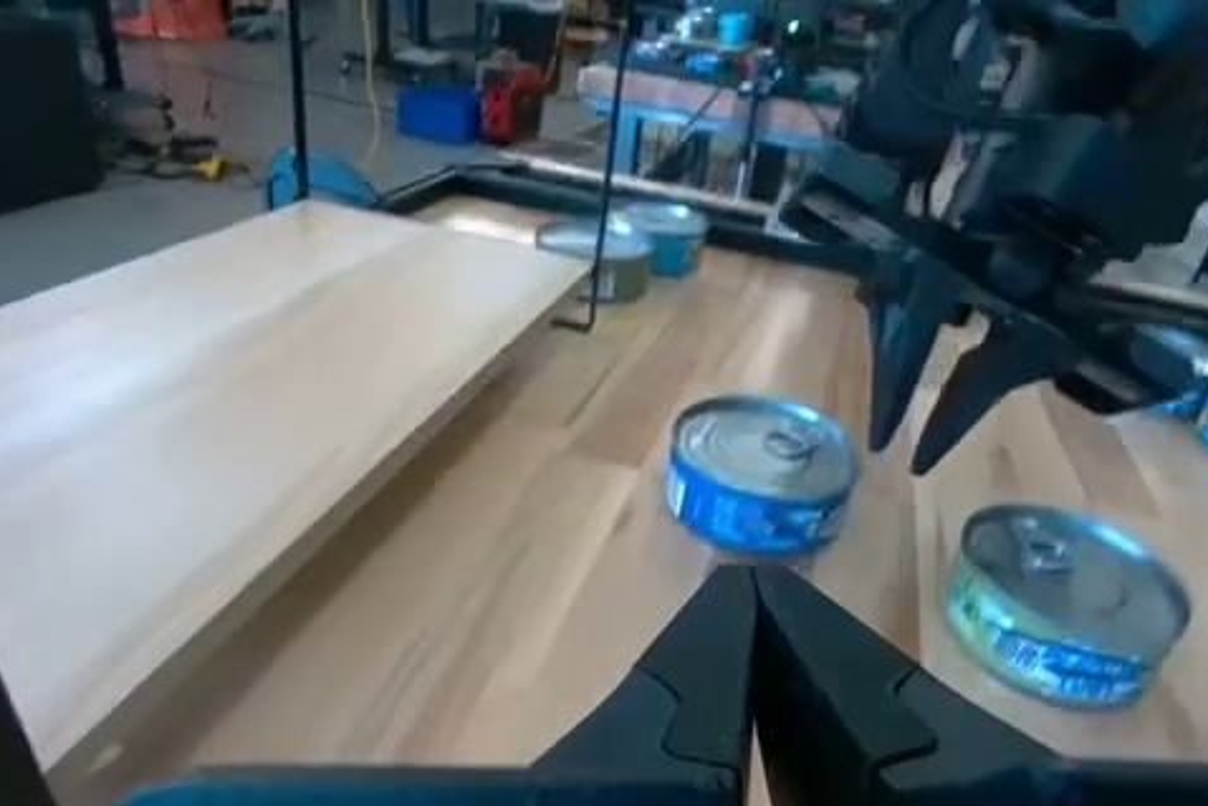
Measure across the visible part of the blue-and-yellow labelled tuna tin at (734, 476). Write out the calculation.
True span ≈ 8.1 cm
Opposite edges: (668, 476), (857, 476)
Apparent span = 857 − 668 = 189 px
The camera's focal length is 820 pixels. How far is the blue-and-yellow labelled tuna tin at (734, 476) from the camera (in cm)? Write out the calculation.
Distance from the camera = focal length × true span / apparent span = 820 × 8.1 / 189 = 35.1 cm
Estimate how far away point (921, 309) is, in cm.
32.5
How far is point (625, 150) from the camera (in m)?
1.78
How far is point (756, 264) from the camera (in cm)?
69.0
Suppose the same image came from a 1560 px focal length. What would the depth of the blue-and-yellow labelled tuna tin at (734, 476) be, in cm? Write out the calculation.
Distance from the camera = focal length × true span / apparent span = 1560 × 8.1 / 189 = 66.9 cm
